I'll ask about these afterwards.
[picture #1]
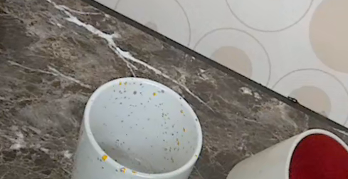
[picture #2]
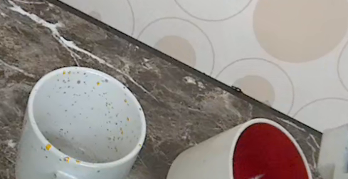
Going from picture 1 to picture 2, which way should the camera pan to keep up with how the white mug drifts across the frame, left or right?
left
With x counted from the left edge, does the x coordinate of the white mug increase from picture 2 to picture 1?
yes
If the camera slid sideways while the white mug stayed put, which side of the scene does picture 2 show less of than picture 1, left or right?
left
